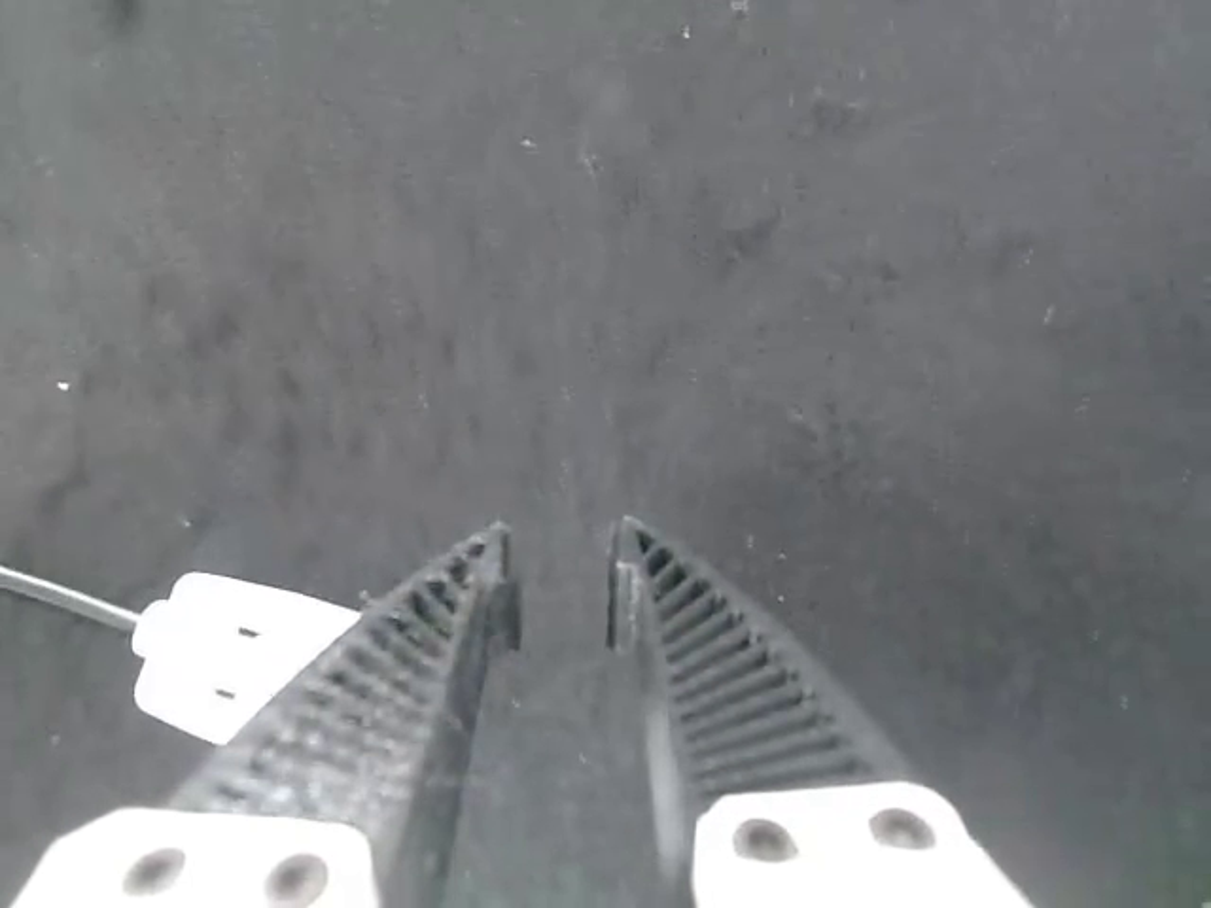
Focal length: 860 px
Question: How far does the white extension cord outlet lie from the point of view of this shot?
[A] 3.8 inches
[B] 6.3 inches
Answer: [B]

